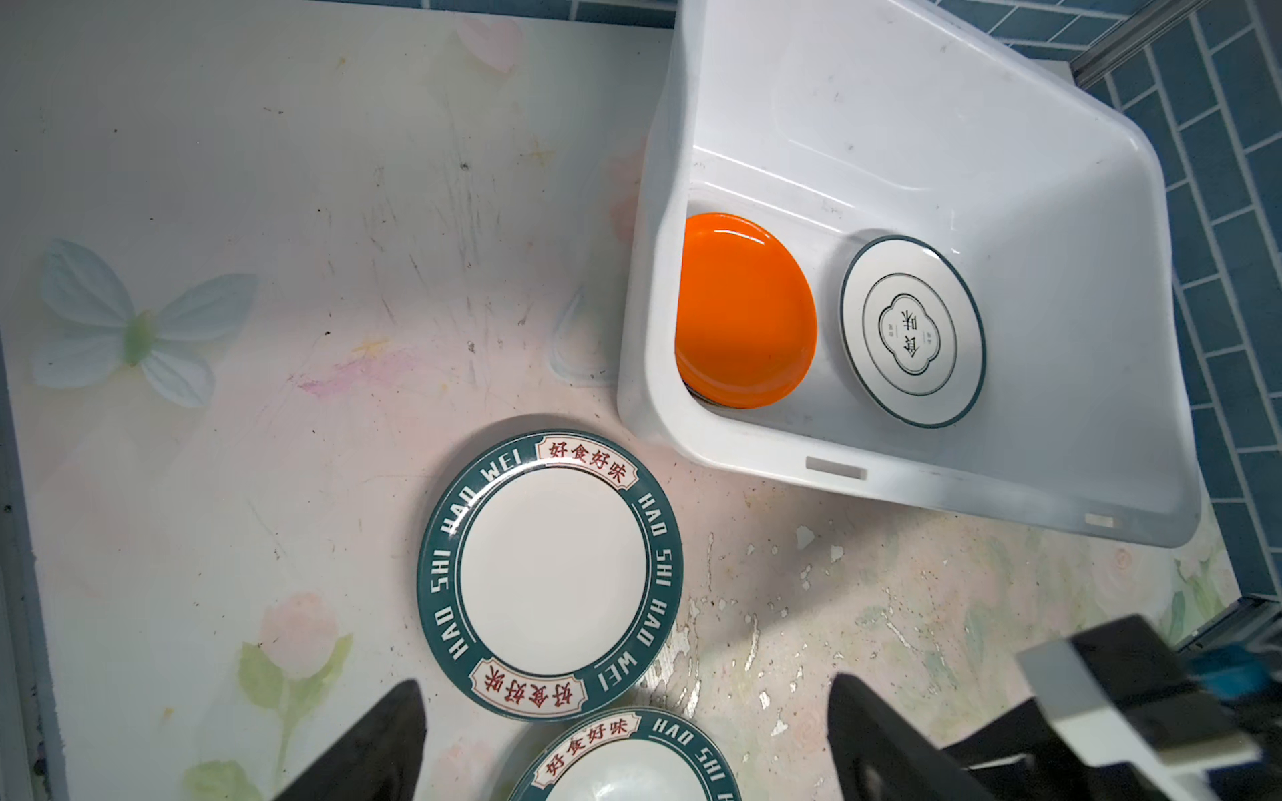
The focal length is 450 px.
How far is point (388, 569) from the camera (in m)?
0.291
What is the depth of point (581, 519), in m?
0.325
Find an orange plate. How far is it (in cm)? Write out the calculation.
Location: (745, 307)
Endpoints: (740, 408), (755, 224)
Apparent span = √((755 - 740)² + (408 - 224)²) = 185 px
True span ≈ 14.7 cm
Depth = focal length × true span / apparent span = 450 × 14.7 / 185 = 35.8 cm
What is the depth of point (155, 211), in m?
0.281
